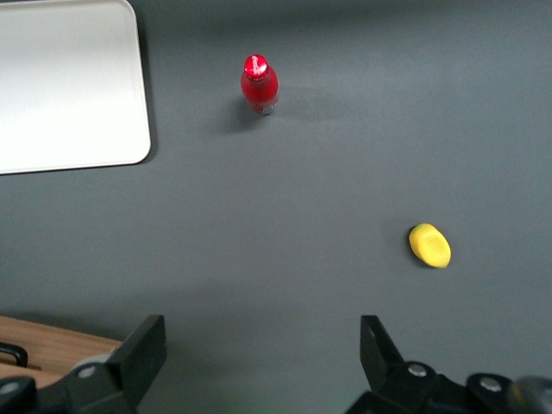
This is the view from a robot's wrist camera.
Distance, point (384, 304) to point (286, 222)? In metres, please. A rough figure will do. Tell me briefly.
The Euclidean distance from point (384, 304) to point (286, 222) measures 0.24 metres.
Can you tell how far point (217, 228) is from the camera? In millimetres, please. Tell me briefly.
The range from the camera to point (217, 228) is 584 millimetres.
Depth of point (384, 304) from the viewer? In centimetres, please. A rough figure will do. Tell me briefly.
From the lens, point (384, 304) is about 61 centimetres away.
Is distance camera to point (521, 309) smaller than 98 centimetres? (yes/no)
Yes
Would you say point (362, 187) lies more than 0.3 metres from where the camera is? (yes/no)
Yes
